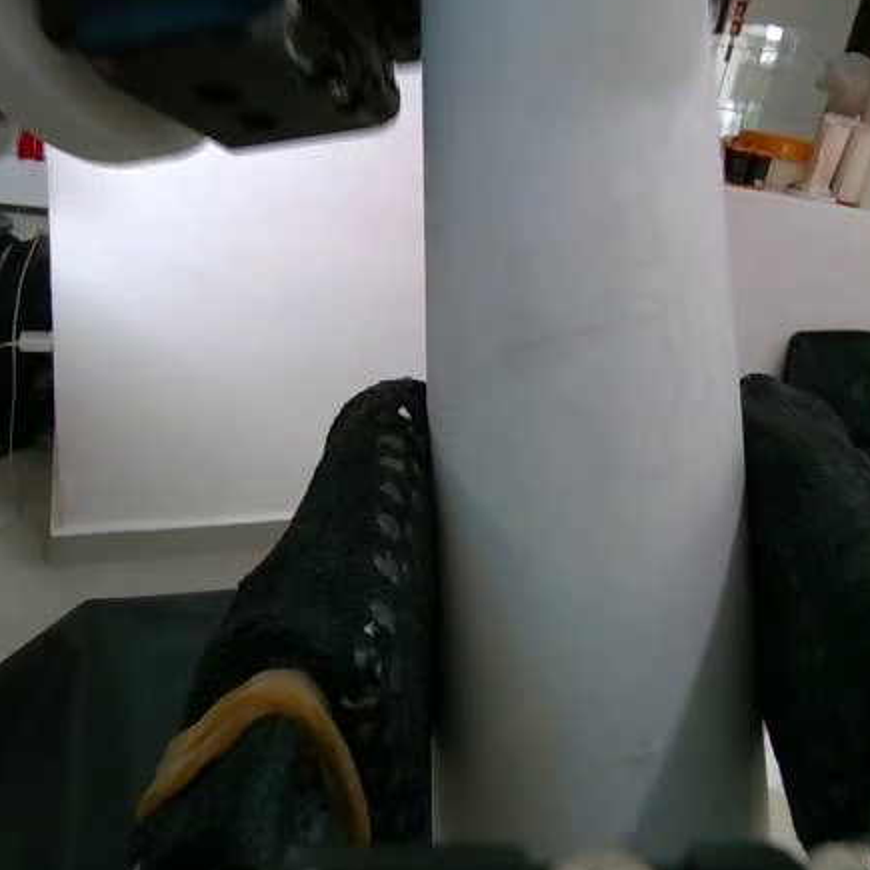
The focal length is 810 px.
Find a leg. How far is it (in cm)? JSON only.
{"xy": [579, 399], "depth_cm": 7.4}
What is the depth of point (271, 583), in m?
0.064
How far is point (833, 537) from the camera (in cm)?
6.6
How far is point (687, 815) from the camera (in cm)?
6.9
